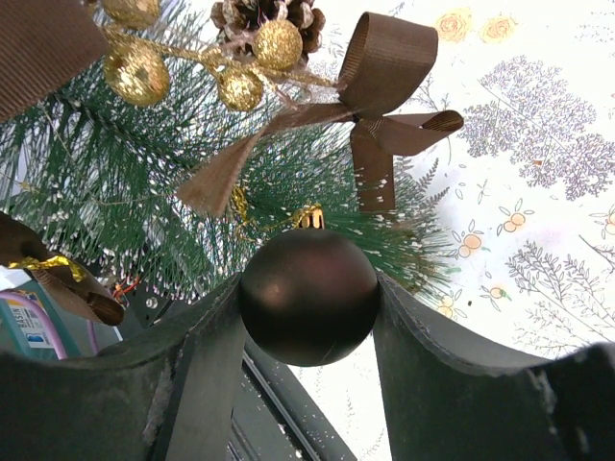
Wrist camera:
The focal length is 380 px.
Wider than 8 cm? I mean the dark brown bauble at (308, 287). True or false?
false
Measure the pinecone at (233, 16) to the dark brown bauble at (308, 287), straight line. Round it.
As the crow flies, the pinecone at (233, 16) to the dark brown bauble at (308, 287) is 9 cm.
